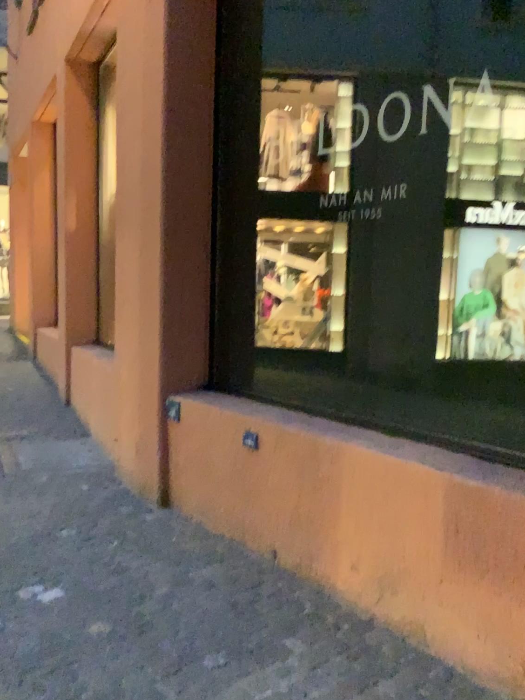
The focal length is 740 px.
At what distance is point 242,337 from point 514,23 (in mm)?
2041

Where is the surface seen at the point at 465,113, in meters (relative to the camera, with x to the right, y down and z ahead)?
(0.75, -0.87, 2.77)

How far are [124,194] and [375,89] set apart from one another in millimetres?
1841

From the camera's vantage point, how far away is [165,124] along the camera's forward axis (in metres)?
3.97

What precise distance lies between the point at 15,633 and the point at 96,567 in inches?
24.8

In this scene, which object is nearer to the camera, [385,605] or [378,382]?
[385,605]

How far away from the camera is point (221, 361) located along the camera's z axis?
13.7ft

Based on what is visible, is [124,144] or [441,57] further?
[124,144]

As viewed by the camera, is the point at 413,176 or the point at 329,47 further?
the point at 329,47

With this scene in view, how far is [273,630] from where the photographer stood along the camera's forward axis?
8.86ft

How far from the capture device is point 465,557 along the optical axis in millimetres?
2420

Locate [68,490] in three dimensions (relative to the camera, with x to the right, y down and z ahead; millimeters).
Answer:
(-1154, 836, 4369)

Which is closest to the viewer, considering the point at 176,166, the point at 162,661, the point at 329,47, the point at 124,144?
the point at 162,661

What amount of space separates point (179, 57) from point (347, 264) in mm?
1562

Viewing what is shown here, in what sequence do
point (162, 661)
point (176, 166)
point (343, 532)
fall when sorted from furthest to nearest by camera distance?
point (176, 166), point (343, 532), point (162, 661)

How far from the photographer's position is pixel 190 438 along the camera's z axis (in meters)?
3.91

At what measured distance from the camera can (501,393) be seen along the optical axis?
8.71 feet

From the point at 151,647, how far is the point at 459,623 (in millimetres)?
1065

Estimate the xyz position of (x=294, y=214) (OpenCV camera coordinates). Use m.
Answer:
(0.16, -0.65, 3.61)

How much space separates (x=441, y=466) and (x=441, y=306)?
0.65 meters

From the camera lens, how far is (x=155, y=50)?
13.0 ft

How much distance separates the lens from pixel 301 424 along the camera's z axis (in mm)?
3195

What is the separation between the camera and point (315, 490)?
10.1 ft
